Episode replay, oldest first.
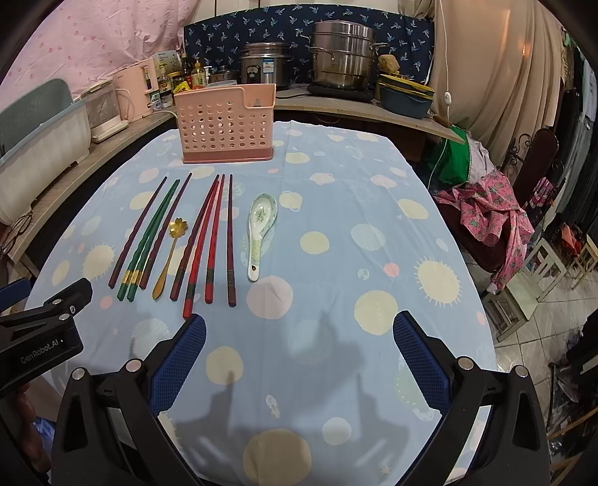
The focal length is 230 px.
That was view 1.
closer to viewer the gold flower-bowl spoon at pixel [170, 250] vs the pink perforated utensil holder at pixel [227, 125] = the gold flower-bowl spoon
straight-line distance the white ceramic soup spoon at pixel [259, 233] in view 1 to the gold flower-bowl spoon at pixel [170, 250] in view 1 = 5 in
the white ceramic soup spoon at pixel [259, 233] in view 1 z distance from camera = 11 in
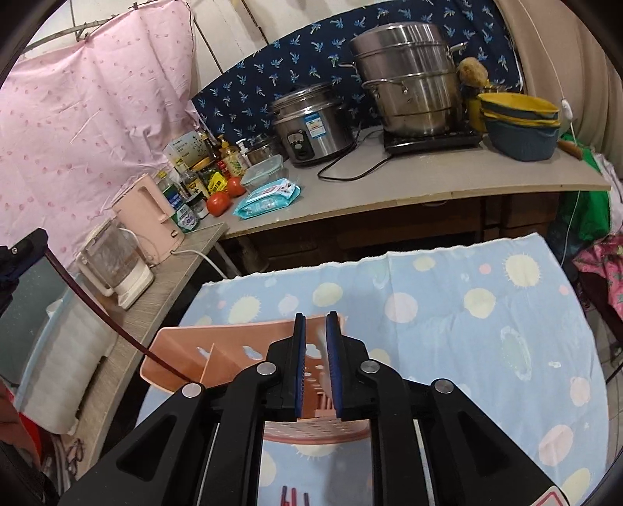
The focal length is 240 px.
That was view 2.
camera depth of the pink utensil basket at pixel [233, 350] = 8 in
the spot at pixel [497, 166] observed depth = 16 in
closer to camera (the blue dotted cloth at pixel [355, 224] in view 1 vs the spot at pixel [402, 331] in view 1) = the spot at pixel [402, 331] in view 1
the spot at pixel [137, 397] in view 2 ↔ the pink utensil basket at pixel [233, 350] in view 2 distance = 14 in
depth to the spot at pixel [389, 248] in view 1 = 11 in
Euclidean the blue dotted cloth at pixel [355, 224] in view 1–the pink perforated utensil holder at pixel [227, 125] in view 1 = 11 in
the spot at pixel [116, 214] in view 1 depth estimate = 12 in
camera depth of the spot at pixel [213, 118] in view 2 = 39 in
